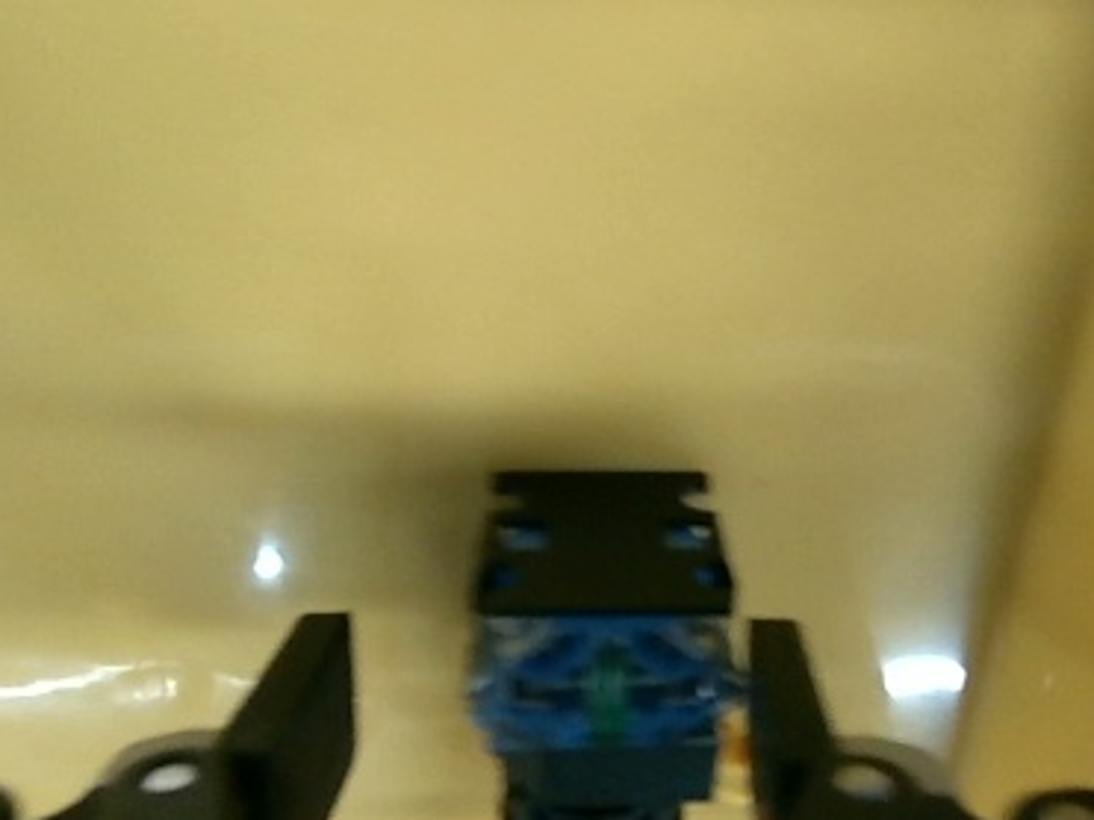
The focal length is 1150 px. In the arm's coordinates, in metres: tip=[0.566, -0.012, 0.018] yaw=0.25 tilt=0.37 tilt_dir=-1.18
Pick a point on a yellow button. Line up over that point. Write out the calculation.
Yellow button: pixel (597, 662)
Where the gripper would land: (557, 679)
Gap right in the picture ≈ 0.005 m
Gap up in the picture ≈ 0.011 m
Picture right, in the arm's axes = (cos(yaw), sin(yaw)) = (cos(0.25), sin(0.25)) = (0.969, 0.247)
Picture up, in the arm's axes = (-sin(yaw), cos(yaw)) = (-0.247, 0.969)
Move = gap right · picture right + gap up · picture up = 0.005 · (0.969, 0.247) + 0.011 · (-0.247, 0.969) = (0.002, 0.012) m
Goal = tip + move = (0.566, -0.012) + (0.002, 0.012) = (0.568, 0.000) m
Distance to move = √(0.002² + 0.012²) = 0.012 m
Lined up before the move (within 0.02 m)? 0.012 < 0.02, so yes
